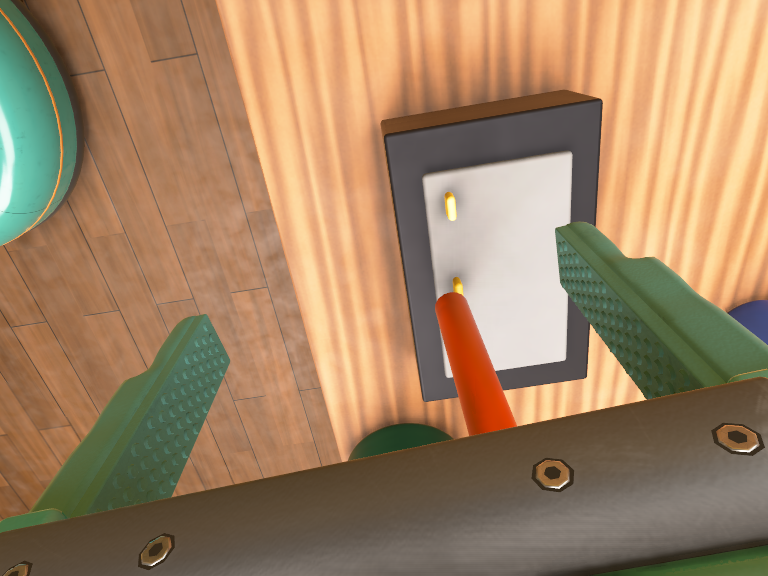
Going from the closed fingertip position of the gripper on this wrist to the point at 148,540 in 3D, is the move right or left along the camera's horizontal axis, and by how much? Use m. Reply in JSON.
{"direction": "left", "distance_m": 0.030}

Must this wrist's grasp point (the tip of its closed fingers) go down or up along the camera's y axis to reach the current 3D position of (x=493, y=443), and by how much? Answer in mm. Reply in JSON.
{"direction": "down", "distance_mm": 17}

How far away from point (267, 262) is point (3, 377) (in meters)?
0.76

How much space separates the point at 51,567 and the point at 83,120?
1.10m

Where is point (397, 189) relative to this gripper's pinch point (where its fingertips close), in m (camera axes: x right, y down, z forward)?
(0.007, -0.050, 0.076)

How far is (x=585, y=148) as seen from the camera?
0.22m

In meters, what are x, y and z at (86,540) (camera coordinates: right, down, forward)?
(-0.041, 0.035, 0.066)

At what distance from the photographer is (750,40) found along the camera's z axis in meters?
0.25

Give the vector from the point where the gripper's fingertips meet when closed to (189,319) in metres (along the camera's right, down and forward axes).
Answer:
(-0.061, 0.007, -0.002)

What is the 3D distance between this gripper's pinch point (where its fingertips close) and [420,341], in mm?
122

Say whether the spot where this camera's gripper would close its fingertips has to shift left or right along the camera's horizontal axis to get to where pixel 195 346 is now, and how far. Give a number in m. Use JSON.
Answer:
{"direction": "left", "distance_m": 0.055}

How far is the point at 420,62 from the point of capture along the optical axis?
0.25 meters

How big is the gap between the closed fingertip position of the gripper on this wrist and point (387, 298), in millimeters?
157

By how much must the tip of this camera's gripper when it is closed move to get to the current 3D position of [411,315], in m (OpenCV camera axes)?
(0.016, 0.012, 0.109)

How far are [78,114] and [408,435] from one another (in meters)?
0.92

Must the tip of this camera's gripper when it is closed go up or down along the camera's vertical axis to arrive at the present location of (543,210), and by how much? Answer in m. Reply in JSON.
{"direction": "up", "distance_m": 0.041}

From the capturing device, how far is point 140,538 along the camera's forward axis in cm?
6.4

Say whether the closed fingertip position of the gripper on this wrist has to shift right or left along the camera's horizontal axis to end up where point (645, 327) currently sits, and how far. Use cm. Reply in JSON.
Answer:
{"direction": "right", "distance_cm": 5.3}

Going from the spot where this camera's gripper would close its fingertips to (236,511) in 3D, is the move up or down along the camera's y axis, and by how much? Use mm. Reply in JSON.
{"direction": "down", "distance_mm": 26}

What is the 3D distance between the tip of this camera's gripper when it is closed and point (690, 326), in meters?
0.09
